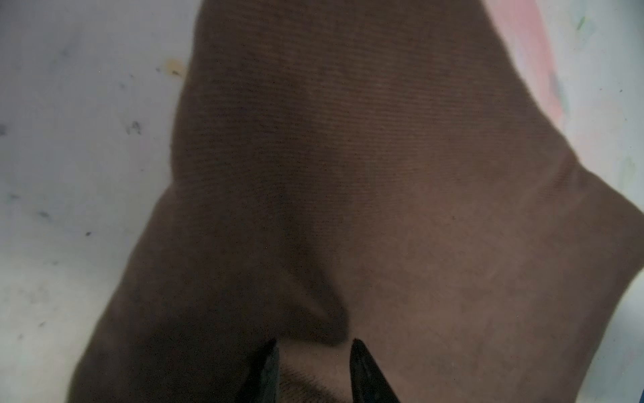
- Distance of the point at 572,189 from the lens?
- 162 mm or so.
- Determine whether the point at 500,369 is positioned at a distance of less than 60 mm from the camera. Reply YES or NO.
- NO.
- how far is it the point at 161,133 to the point at 79,371
- The distance is about 95 mm.
- Which object, the point at 161,133 or the point at 336,370, has more distance to the camera?
- The point at 336,370 is the farther one.
- Straight-line distance, the point at 336,370 to the point at 67,162?
- I get 140 mm.
- The point at 572,189 and the point at 500,369: distance?
- About 130 mm.
- Work out how far the point at 123,173 is from the camera's viewpoint.
- Approximately 87 mm.
